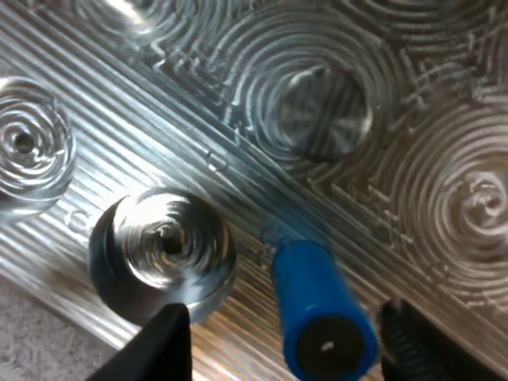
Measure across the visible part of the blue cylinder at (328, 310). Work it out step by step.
Actual size ≈ 1.6 cm
Edge pixels: (280, 318), (359, 306)
Apparent size = √((359 - 280)² + (318 - 306)²) = 80 px
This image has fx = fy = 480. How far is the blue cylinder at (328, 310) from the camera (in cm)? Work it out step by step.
Distance = focal length × actual size / apparent size = 480 × 1.6 / 80 = 9.6 cm
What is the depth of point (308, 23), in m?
0.128
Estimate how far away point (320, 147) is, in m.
0.134
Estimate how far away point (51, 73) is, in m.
0.127
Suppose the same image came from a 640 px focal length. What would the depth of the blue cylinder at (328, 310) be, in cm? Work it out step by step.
Distance = focal length × actual size / apparent size = 640 × 1.6 / 80 = 12.8 cm
